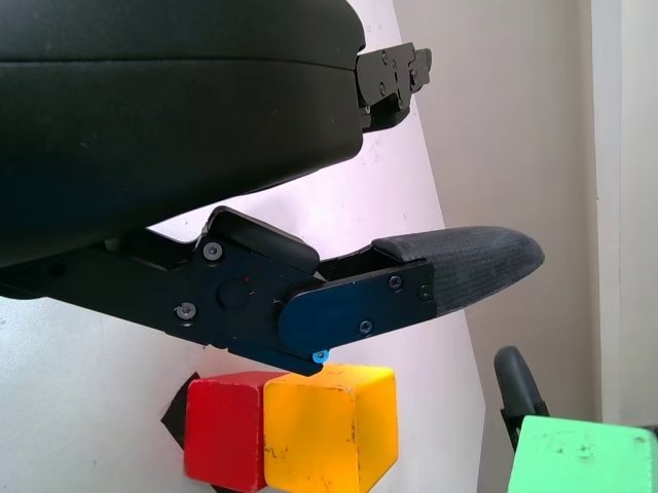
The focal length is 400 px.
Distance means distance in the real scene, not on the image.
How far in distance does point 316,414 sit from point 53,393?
3.97 inches

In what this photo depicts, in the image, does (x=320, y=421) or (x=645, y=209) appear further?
(x=645, y=209)

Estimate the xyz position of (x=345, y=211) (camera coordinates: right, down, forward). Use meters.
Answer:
(0.017, -0.030, 0.374)

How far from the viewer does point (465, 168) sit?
61.8cm

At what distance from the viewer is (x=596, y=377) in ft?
2.195

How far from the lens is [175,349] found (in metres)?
0.197

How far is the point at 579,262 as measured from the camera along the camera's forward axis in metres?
0.610

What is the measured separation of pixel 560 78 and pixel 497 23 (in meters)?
0.108

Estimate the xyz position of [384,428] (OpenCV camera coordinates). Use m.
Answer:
(0.026, 0.086, 0.186)

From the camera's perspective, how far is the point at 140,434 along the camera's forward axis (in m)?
0.176

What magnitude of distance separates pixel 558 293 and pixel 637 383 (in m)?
0.218

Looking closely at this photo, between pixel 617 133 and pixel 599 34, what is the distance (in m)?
0.112

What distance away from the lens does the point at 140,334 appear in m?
0.181

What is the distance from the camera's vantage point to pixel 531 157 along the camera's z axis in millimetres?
570

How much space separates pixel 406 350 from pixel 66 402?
0.391 m

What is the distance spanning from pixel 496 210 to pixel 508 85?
0.601 feet

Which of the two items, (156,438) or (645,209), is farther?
(645,209)

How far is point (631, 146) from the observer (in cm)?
52.1

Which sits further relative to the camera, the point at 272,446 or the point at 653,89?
the point at 653,89

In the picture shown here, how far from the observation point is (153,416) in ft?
0.599

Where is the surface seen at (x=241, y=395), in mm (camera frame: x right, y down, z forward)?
(-40, 70, 185)
